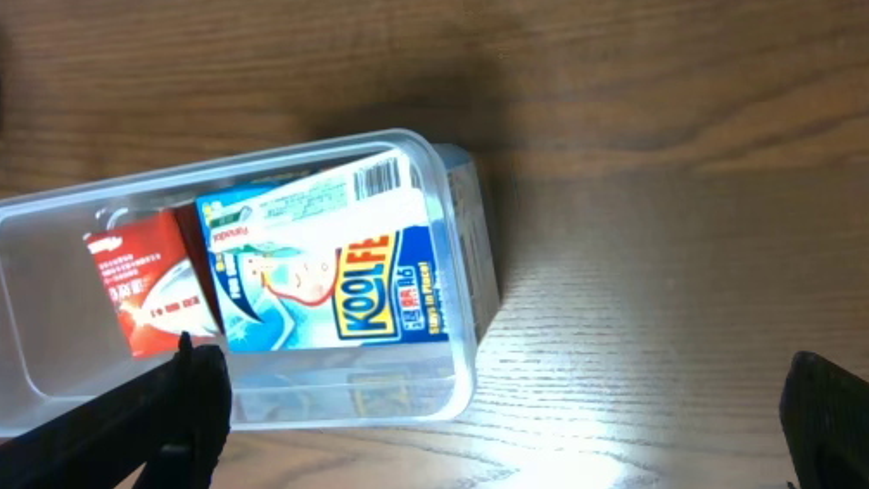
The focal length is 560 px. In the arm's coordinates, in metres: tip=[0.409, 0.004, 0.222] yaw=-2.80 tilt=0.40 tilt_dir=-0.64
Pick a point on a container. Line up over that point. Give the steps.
Container: pixel (44, 349)
Going straight down, the gripper lands at: (599, 211)
Error right in the image ~ -0.348 m
Error up in the image ~ -0.095 m
Image right, in the arm's axes = (cos(yaw), sin(yaw)) = (cos(-2.80), sin(-2.80)) = (-0.942, -0.335)
Image up, in the arm's axes = (-sin(yaw), cos(yaw)) = (0.335, -0.942)
Move = error right * image right + error up * image up = -0.348 * (-0.942, -0.335) + (-0.095) * (0.335, -0.942) = (0.296, 0.206) m
Target = tip + move = (0.409, 0.004) + (0.296, 0.206) = (0.705, 0.210) m
Distance to move = sqrt(0.296**2 + 0.206**2) = 0.361 m
Lined up already (within 0.02 m)? 0.361 >= 0.02, so no
